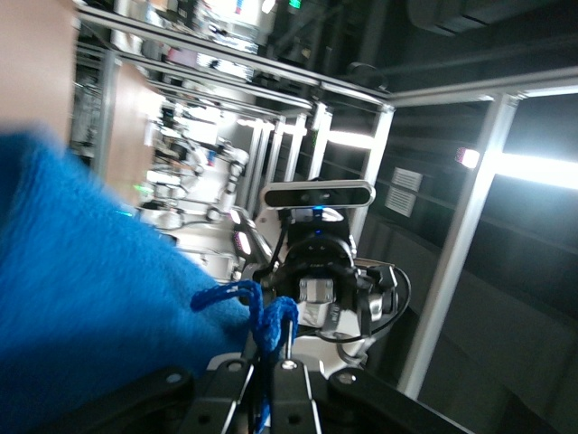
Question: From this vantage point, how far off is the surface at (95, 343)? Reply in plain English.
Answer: The camera is separated from the surface at (95, 343) by 13.0 cm.

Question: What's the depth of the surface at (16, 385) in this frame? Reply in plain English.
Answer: The surface at (16, 385) is at a depth of 11.9 cm.

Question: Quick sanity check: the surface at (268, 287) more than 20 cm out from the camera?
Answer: Yes

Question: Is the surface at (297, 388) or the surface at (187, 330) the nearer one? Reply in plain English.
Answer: Between the surface at (297, 388) and the surface at (187, 330), the lens is nearest to the surface at (297, 388).

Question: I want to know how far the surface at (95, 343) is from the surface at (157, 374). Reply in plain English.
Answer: The distance of the surface at (95, 343) from the surface at (157, 374) is about 3.6 cm.

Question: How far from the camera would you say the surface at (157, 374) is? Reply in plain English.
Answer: Measured from the camera, the surface at (157, 374) is 11.1 cm away.

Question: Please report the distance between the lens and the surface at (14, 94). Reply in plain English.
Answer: The distance between the lens and the surface at (14, 94) is 88.8 cm.

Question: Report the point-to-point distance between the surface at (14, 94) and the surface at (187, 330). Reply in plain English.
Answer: In the real scene, the surface at (14, 94) and the surface at (187, 330) are separated by 105.8 cm, point to point.

